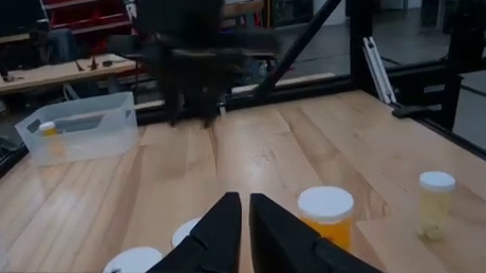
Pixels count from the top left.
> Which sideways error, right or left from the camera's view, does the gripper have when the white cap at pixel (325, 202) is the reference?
left
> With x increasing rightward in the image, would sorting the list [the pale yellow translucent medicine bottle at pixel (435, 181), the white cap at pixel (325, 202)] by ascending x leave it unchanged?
no
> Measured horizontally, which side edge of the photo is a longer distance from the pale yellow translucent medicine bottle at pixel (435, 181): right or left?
left
